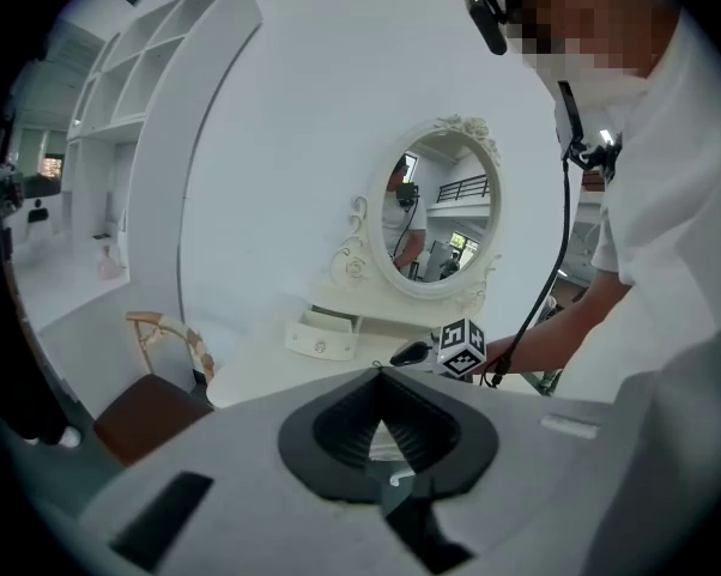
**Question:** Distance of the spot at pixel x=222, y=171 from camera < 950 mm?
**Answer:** yes

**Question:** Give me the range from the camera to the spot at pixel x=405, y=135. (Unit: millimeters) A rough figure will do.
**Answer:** around 513 mm

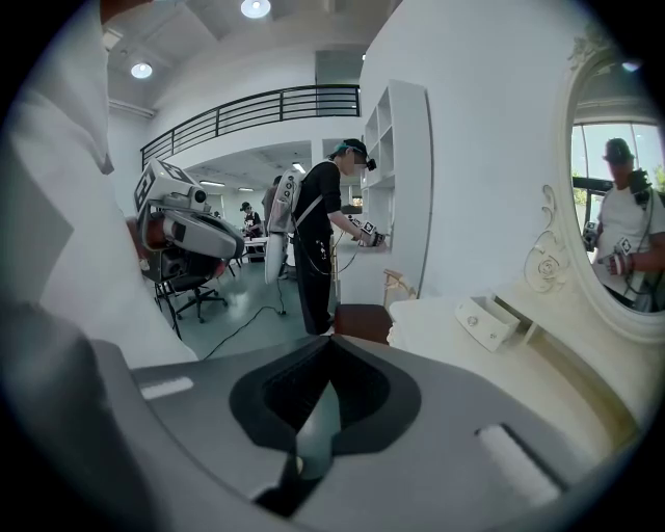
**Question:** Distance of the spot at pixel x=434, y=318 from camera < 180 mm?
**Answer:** no

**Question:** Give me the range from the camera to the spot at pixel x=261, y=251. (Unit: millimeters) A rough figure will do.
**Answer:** around 3778 mm

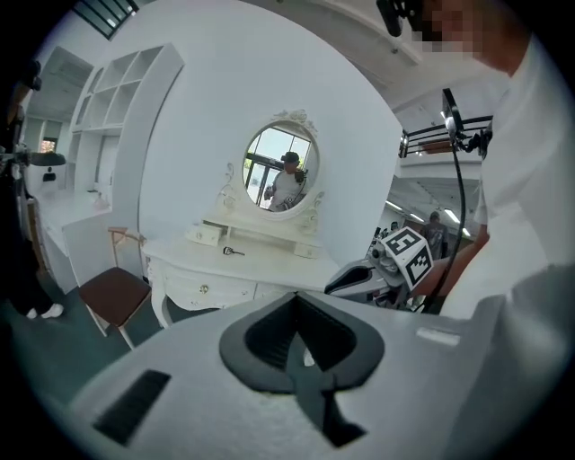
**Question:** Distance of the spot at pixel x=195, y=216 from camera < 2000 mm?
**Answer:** yes

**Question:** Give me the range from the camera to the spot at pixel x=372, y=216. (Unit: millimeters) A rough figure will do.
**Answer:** around 1139 mm

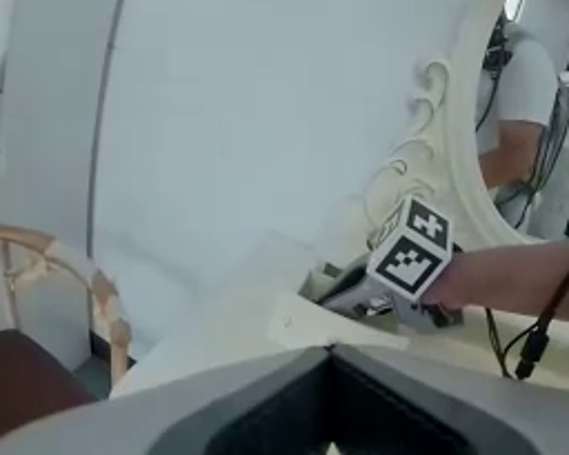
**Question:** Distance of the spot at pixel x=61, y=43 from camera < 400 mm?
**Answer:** no

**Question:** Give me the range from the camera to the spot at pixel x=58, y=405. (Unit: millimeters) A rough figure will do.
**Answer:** around 622 mm

